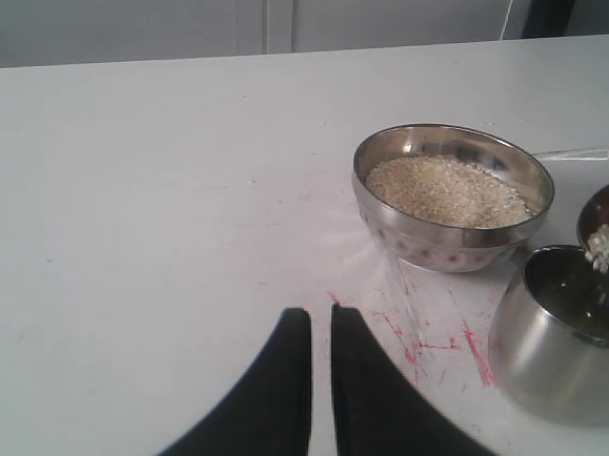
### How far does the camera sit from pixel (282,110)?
around 63.7 cm

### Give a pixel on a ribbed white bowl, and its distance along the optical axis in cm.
No ribbed white bowl in view, so I can't say.

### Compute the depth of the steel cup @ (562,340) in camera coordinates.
around 28.8 cm

